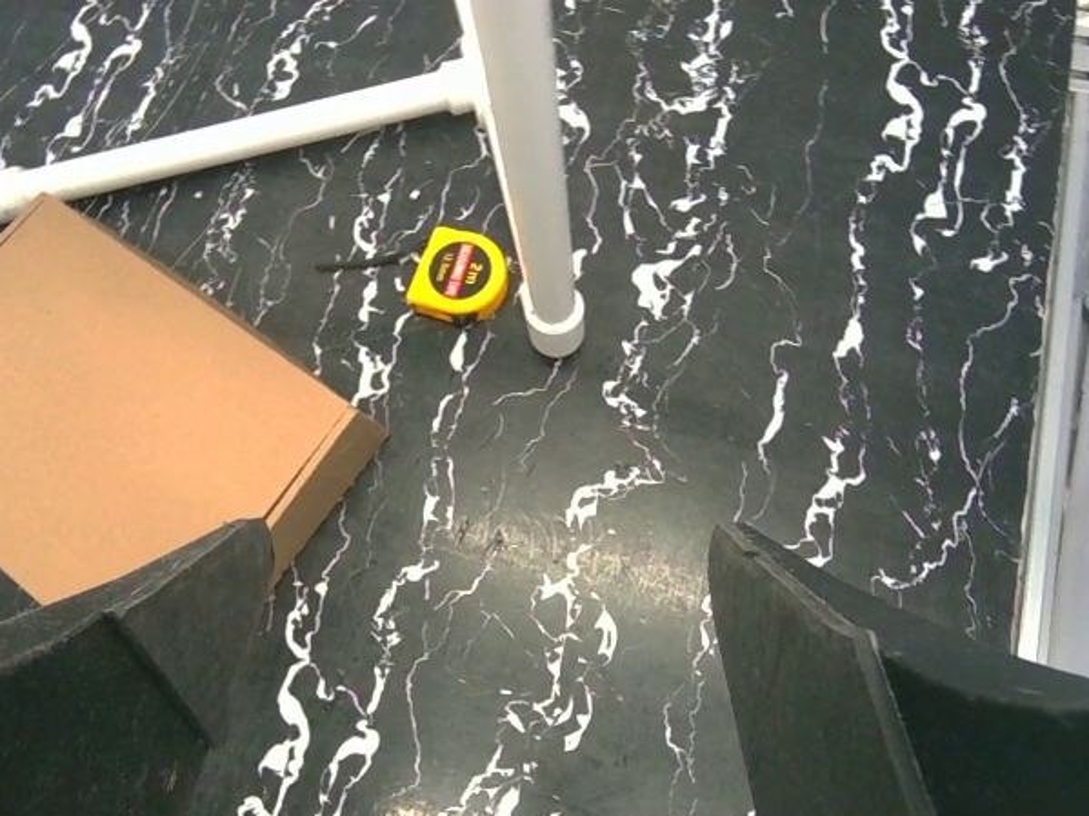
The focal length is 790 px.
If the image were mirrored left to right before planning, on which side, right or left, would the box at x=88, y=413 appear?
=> Right.
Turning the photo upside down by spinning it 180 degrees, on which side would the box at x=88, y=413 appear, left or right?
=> Right.
